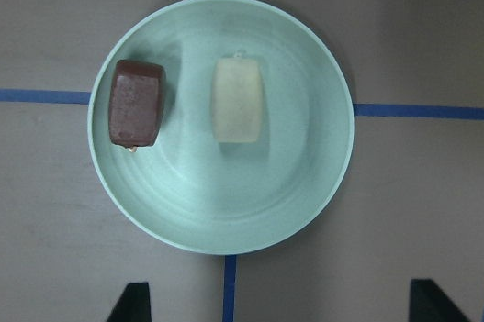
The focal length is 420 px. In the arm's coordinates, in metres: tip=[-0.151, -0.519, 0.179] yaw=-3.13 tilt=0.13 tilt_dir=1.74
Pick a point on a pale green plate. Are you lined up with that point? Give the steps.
Pale green plate: pixel (208, 196)
Where the gripper would land: (254, 155)
Gap right in the image ~ -0.038 m
Gap up in the image ~ -0.035 m
Image right, in the arm's axes = (cos(yaw), sin(yaw)) = (cos(-3.13), sin(-3.13)) = (-1.000, -0.012)
Image up, in the arm's axes = (-sin(yaw), cos(yaw)) = (0.012, -1.000)
Move = gap right * image right + gap up * image up = -0.038 * (-1.000, -0.012) + (-0.035) * (0.012, -1.000) = (0.038, 0.035) m
Goal = tip + move = (-0.151, -0.519) + (0.038, 0.035) = (-0.113, -0.484) m
Length of the move = sqrt(0.038**2 + 0.035**2) = 0.052 m
Lined up (within 0.02 m)? 0.052 >= 0.02, so no
